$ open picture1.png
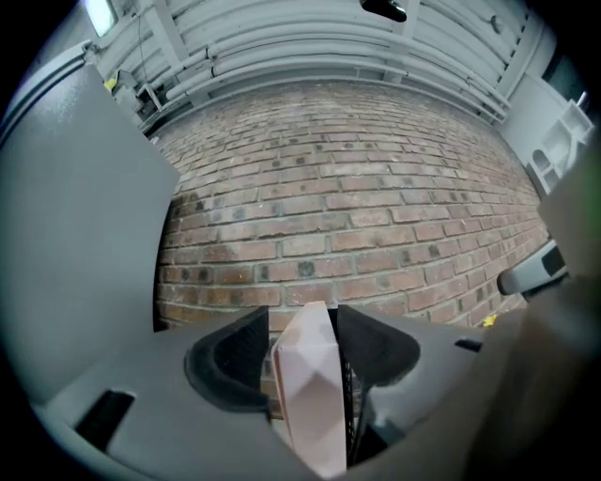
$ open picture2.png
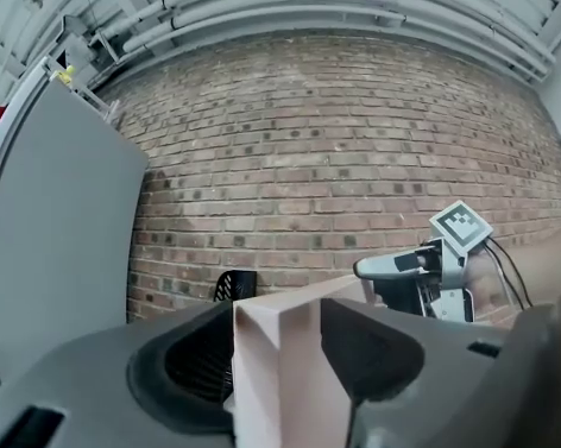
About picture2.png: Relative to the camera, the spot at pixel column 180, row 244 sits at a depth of 61.4 cm.
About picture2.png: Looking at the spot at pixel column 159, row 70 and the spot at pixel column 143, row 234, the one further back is the spot at pixel column 159, row 70.
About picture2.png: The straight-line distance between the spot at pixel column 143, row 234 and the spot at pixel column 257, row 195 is 51.5 cm.
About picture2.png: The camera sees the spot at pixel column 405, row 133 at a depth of 60.2 cm.
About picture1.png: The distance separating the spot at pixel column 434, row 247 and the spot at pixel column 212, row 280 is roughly 62.4 cm.
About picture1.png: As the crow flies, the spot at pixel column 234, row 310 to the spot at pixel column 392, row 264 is 41.3 cm.
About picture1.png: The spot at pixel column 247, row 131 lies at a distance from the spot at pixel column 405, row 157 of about 67.4 cm.
